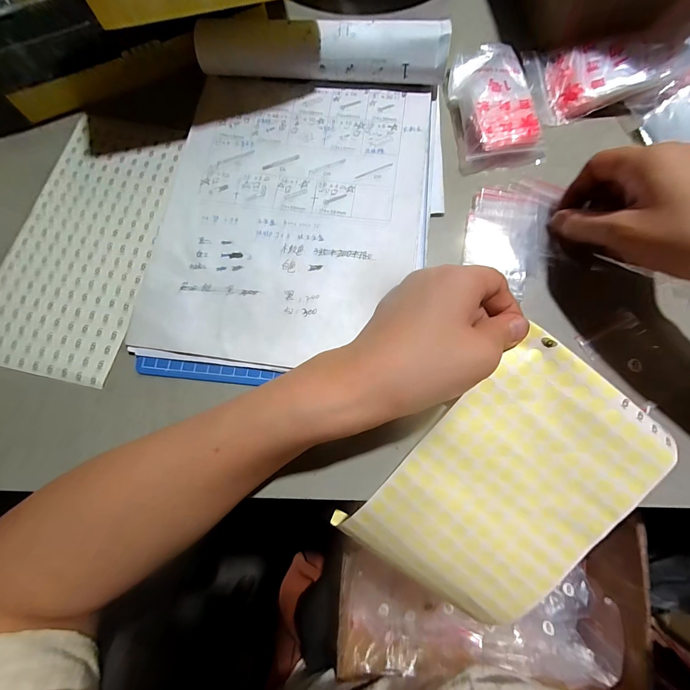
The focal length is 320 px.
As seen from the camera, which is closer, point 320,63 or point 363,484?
point 363,484

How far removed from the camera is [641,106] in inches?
11.20

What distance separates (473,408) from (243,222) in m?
0.230

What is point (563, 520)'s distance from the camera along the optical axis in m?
0.207

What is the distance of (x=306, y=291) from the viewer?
0.254 metres

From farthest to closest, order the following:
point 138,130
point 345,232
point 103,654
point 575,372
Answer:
point 103,654, point 138,130, point 345,232, point 575,372

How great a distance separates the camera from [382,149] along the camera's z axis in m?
0.279

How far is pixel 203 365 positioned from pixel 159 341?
0.124 ft

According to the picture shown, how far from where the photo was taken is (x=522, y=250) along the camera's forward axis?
264 mm

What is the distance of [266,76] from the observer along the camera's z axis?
29.4 cm

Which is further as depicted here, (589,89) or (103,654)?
(103,654)

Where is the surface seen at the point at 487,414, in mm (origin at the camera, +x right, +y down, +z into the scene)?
(94, 46, 213)

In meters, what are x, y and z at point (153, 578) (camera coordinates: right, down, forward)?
(-0.511, 0.621, 0.859)

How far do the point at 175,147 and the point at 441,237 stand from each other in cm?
25.7

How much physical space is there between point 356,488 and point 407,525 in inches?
1.65

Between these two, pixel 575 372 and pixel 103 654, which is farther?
pixel 103 654

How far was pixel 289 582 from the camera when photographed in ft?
1.240

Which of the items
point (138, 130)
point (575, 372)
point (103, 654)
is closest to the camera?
point (575, 372)

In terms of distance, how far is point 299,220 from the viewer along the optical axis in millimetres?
268

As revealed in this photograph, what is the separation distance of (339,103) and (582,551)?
1.281 ft

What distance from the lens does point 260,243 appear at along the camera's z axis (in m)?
0.264

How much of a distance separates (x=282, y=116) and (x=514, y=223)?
22.4 centimetres

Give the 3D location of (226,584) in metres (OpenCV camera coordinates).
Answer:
(-0.330, 0.669, 0.900)
